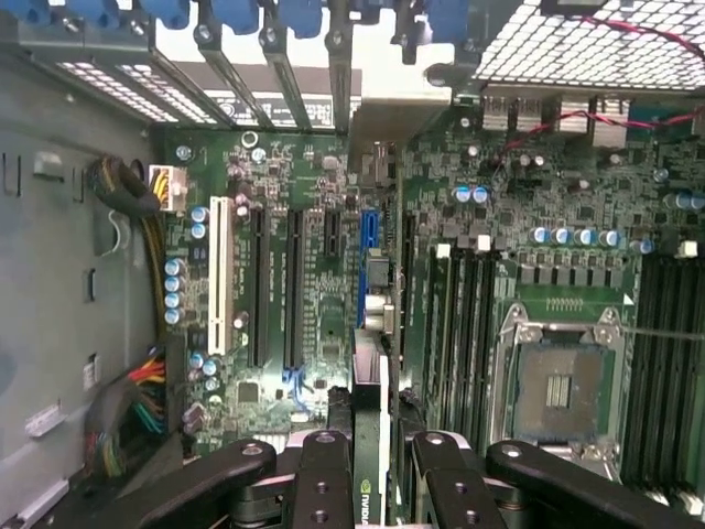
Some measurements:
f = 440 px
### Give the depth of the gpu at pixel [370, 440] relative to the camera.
From where the picture was taken, the gpu at pixel [370, 440] is about 5.0in away.

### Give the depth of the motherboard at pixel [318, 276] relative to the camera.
From where the picture was taken, the motherboard at pixel [318, 276] is about 9.8in away.

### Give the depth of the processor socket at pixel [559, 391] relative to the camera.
From where the picture was taken, the processor socket at pixel [559, 391] is about 10.1in away.

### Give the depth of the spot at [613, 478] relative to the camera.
From where the picture was taken, the spot at [613, 478] is about 10.0in away.

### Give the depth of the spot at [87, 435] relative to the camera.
From where the picture was taken, the spot at [87, 435] is about 7.3in away.

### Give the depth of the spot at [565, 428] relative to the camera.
From where the picture was taken, the spot at [565, 428] is about 10.1in away.

